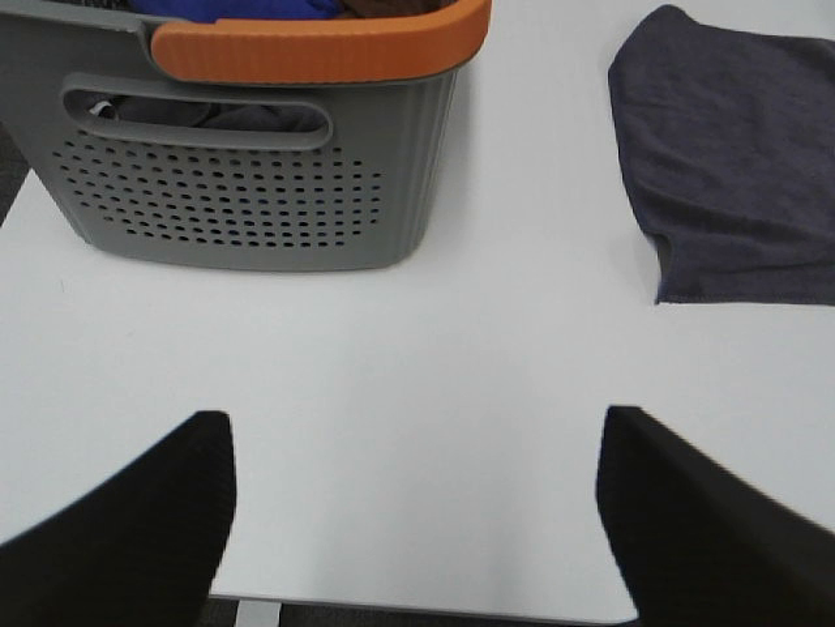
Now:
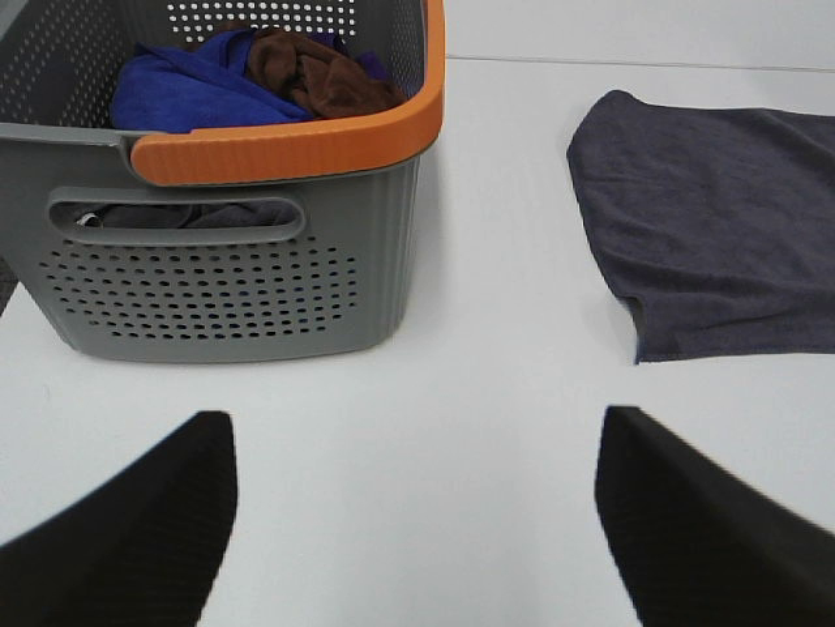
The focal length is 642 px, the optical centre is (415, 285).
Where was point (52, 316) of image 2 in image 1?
[66, 208]
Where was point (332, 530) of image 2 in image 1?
[339, 443]
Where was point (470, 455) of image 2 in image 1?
[480, 381]
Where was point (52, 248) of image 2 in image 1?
[66, 138]
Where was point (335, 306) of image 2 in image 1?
[356, 222]
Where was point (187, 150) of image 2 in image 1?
[211, 43]
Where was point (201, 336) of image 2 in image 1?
[217, 241]
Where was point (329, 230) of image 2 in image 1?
[356, 142]
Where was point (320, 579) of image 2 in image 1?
[325, 487]
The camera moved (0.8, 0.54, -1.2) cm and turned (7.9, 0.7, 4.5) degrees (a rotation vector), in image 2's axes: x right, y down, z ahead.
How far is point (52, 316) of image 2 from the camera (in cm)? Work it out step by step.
Same point in image 1: (66, 208)
Lens distortion: small
With the camera's turn undone = (66, 208) rotated by (-7.9, -0.7, -4.5) degrees = (56, 325)
Disparity in y = 325 − 316 = 9 px, too small to triangulate
Depth by eye ≈ 39.2 cm
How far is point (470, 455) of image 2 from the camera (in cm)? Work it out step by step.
Same point in image 1: (480, 381)
Lens distortion: small
With the camera's turn undone = (480, 381) rotated by (-7.9, -0.7, -4.5) degrees = (485, 468)
Disparity in x = 485 − 470 = 15 px
Pixels from centre = 485 − 415 = 70 px
Depth = (focal length × move right − pixels from centre × move ahead) ÷ disparity = (642 × 0.8 − 70 × (-1.2)) ÷ 15 = (513.6 − (-84)) ÷ 15 = 597.6 ÷ 15 = 39.8 cm
